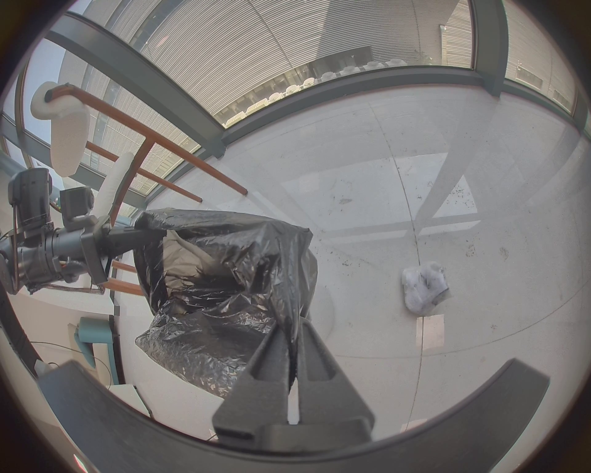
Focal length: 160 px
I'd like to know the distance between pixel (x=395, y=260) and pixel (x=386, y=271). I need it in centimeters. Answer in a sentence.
In the real scene, pixel (x=395, y=260) and pixel (x=386, y=271) are separated by 3cm, point to point.
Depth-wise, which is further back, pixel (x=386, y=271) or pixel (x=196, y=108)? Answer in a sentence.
In this photo, of pixel (x=386, y=271) and pixel (x=196, y=108), the more distant one is pixel (x=196, y=108).
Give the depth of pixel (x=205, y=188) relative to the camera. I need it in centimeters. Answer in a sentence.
Pixel (x=205, y=188) sits 80cm from the camera.
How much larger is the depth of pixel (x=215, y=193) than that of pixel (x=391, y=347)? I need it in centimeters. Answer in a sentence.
The difference in camera distance, pixel (x=215, y=193) minus pixel (x=391, y=347), is 45cm.
